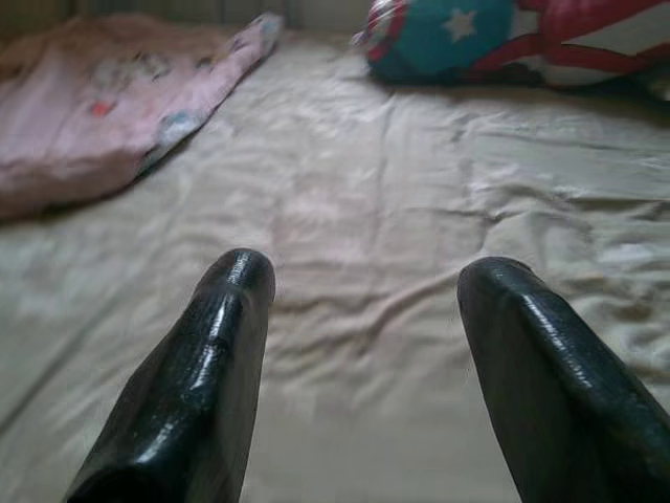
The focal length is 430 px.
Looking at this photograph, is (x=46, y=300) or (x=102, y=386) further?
(x=46, y=300)

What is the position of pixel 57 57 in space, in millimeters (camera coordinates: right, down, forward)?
(-648, -457, 978)

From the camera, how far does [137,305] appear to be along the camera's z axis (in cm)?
45.8

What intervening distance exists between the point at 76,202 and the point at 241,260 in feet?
1.99

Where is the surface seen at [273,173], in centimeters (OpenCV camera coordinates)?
(-9.8, -12.7, 68.2)

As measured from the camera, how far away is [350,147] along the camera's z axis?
75.6cm

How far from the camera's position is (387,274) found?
50.8cm

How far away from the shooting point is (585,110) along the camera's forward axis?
88.5 centimetres

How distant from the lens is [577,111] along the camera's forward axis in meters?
0.89

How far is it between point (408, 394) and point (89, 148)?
63.3 cm

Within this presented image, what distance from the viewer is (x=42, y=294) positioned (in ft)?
1.52

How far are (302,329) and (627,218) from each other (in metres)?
0.51

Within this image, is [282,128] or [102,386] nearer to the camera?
[102,386]

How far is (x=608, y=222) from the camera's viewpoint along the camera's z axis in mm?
603

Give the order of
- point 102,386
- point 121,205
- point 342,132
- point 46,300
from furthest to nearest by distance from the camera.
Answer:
1. point 342,132
2. point 121,205
3. point 46,300
4. point 102,386

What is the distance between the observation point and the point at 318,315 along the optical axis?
453 millimetres

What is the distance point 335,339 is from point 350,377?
4.7 centimetres

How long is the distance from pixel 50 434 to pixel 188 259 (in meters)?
0.23

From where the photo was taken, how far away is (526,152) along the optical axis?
75.2 centimetres

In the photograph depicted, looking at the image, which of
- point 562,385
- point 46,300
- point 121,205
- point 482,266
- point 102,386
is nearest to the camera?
point 562,385

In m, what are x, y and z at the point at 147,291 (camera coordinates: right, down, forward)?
(-0.211, 0.045, 0.473)

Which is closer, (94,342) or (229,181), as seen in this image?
(94,342)

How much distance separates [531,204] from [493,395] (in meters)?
0.61
